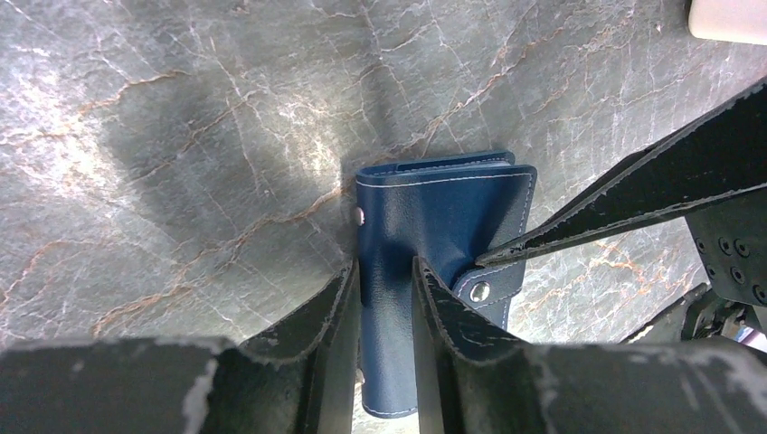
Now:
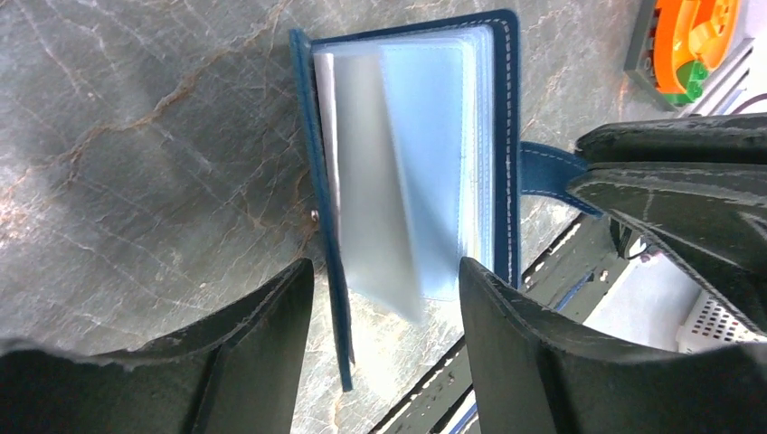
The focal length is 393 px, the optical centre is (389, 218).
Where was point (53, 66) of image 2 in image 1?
[245, 167]
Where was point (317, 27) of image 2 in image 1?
[467, 137]
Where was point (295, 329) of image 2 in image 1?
on the gripper
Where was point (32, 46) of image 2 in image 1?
[234, 150]
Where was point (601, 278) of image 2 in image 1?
hidden
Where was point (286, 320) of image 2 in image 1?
on the gripper
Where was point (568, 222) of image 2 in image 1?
[641, 324]
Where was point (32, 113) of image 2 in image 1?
[218, 205]
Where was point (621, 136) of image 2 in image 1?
moved
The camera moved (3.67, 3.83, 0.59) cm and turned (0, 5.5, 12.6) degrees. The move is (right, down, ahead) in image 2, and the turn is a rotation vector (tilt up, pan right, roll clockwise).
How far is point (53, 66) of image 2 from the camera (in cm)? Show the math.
Same point in image 1: (245, 167)
Lens distortion: small
With the camera's turn undone = (245, 167) rotated by (0, -5.5, -12.6) degrees = (193, 203)
Disparity in x = 193 - 53 = 140 px
Pixels from centre = 193 - 389 = -196 px
Depth = (focal length * move right - pixels from centre * move ahead) / disparity = (393 * 3.67 - (-196) * 0.59) / 140 = (1442.31 - (-115.64)) / 140 = 1557.95 / 140 = 11.1 cm
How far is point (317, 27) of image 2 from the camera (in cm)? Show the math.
Same point in image 1: (467, 137)
Lens distortion: small
With the camera's turn undone = (467, 137) rotated by (0, -5.5, -12.6) degrees = (410, 127)
Disparity in y = 127 - 27 = 100 px
Pixels from centre = 127 - 218 = -91 px
Depth = (focal length * move down - pixels from centre * move ahead) / disparity = (393 * 3.83 - (-91) * 0.59) / 100 = (1505.19 - (-53.69)) / 100 = 1558.88 / 100 = 15.6 cm
